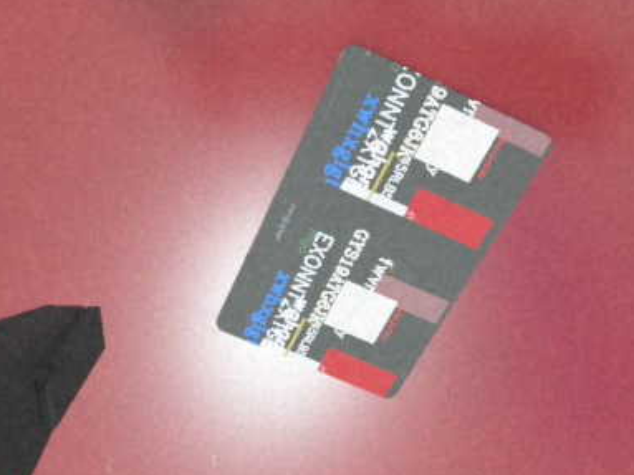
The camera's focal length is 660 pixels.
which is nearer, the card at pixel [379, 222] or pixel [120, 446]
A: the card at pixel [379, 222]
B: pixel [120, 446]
A
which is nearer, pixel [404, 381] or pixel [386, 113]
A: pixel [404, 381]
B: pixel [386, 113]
B
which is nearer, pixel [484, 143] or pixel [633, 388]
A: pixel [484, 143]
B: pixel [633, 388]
A
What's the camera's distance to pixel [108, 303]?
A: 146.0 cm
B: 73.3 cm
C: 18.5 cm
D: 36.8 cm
C
